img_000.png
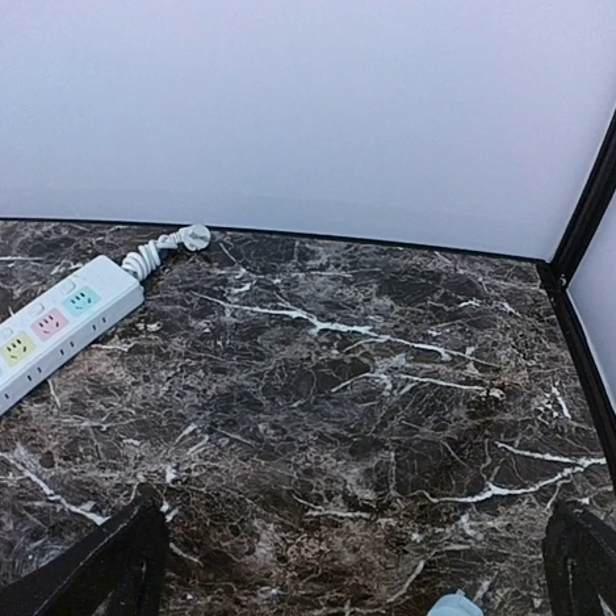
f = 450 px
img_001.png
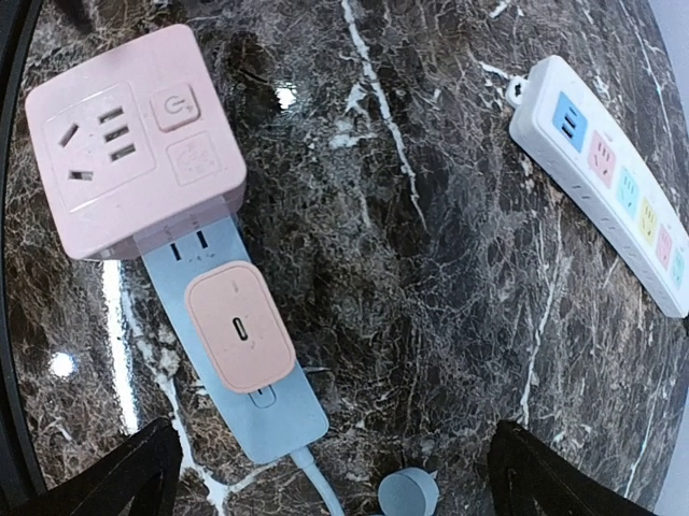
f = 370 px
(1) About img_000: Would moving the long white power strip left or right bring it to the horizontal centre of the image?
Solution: right
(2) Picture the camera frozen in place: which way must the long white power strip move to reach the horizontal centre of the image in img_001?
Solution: left
